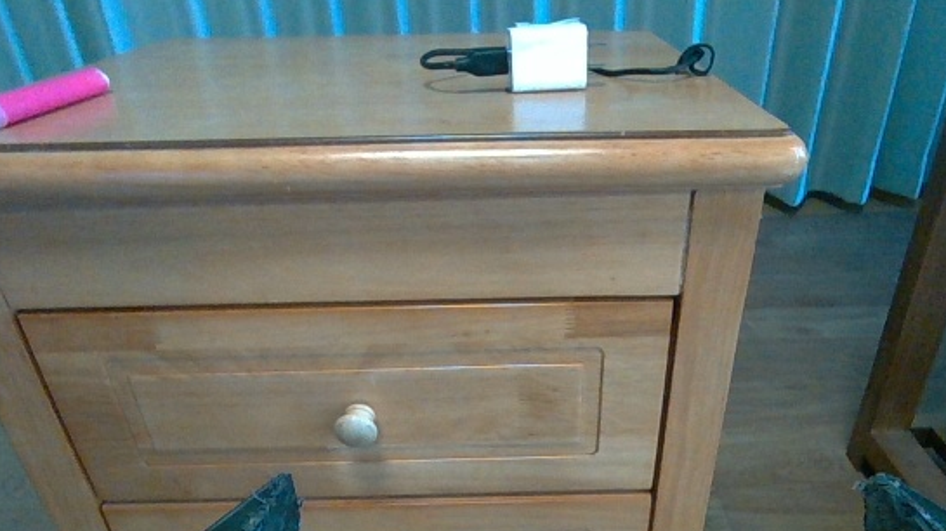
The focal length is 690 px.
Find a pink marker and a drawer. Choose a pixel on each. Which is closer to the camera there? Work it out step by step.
Pink marker: at (9, 108), depth ≈ 37.8 cm
Drawer: at (495, 398), depth ≈ 42.3 cm
Compare the depths: 37.8 < 42.3
Closer: pink marker
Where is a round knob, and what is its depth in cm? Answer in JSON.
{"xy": [356, 429], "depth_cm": 41.0}
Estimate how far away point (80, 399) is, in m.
0.422
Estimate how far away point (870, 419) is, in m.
0.813
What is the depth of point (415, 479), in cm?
45.8
